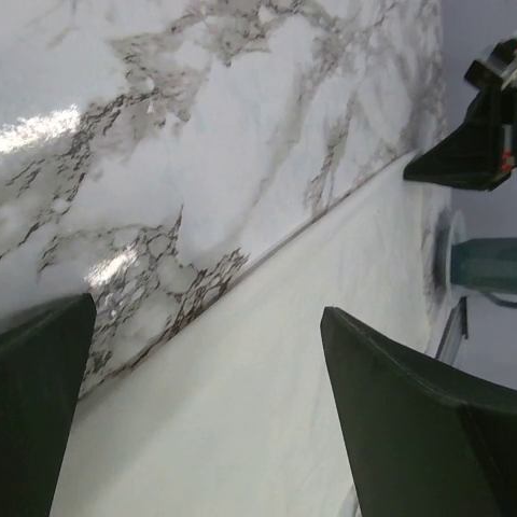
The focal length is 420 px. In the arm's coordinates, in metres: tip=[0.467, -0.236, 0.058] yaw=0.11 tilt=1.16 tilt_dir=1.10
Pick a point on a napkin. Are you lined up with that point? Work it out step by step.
Napkin: pixel (304, 377)
Going straight down, the gripper lands at: (133, 309)
Offset right in the image ≈ 0.154 m
Offset up in the image ≈ -0.061 m
Image right, in the arm's axes = (cos(yaw), sin(yaw)) = (cos(0.11), sin(0.11)) = (0.994, 0.110)
Image up, in the arm's axes = (-sin(yaw), cos(yaw)) = (-0.110, 0.994)
Move = offset right * image right + offset up * image up = 0.154 * (0.994, 0.110) + (-0.061) * (-0.110, 0.994) = (0.160, -0.044) m
Target = tip + move = (0.467, -0.236) + (0.160, -0.044) = (0.627, -0.280) m
Length of the move = sqrt(0.160^2 + (-0.044)^2) = 0.166 m
Lined up (within 0.02 m)? 0.166 >= 0.02, so no
